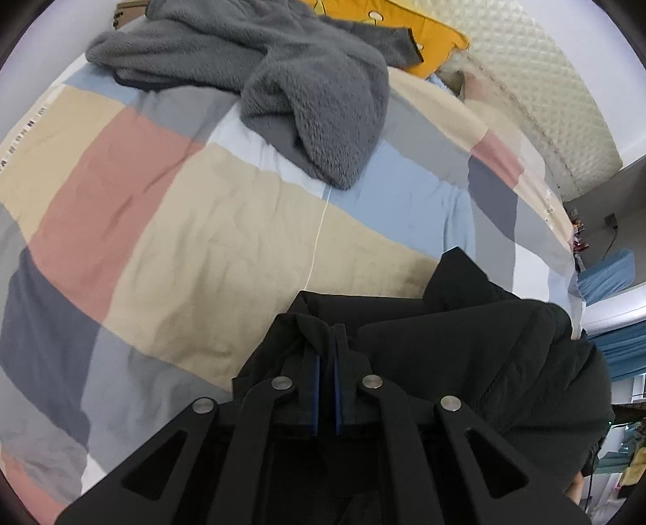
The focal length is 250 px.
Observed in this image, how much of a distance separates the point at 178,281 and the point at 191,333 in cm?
5.1

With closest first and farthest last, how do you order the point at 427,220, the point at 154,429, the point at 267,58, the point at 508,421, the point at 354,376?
the point at 354,376 → the point at 508,421 → the point at 154,429 → the point at 267,58 → the point at 427,220

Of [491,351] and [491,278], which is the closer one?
[491,351]

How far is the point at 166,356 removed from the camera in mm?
174

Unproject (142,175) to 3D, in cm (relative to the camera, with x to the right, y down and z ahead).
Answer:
(-20.8, -10.2, 22.4)

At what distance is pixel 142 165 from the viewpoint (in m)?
0.227

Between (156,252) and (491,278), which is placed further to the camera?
(491,278)

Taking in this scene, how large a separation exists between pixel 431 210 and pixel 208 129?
0.341 meters

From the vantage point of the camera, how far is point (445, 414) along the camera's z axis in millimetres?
59

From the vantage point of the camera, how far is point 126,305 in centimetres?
17.4

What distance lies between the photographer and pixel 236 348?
0.204m

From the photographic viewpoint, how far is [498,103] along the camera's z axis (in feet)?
1.919

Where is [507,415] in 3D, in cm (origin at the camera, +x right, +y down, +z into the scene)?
(12.3, 10.1, 11.1)

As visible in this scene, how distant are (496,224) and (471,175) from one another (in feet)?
0.375

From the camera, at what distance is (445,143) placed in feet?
1.451

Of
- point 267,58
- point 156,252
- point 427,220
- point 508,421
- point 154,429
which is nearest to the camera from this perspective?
point 508,421

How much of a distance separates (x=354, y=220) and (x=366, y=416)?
26.4 centimetres

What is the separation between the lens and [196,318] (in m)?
0.197

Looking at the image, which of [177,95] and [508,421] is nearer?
[508,421]

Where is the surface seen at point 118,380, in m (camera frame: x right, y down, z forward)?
(-0.179, 0.102, 0.148)

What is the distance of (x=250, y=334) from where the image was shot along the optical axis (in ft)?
0.708

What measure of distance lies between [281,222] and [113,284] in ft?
0.621

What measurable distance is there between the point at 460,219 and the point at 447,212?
0.027 meters
